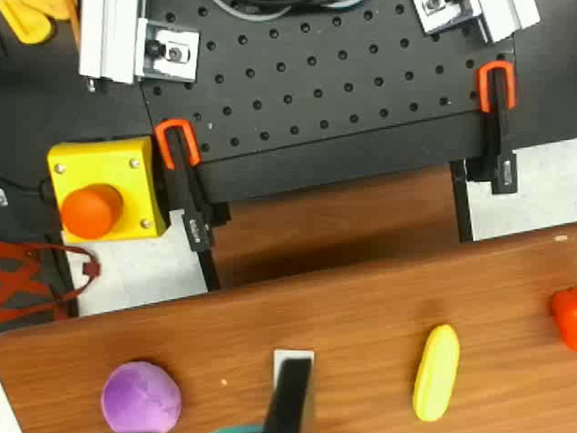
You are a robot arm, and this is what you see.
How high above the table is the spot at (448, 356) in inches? Around 1.1 inches
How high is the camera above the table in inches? Around 21.6 inches
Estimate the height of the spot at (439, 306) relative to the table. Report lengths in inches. Around 0.0 inches
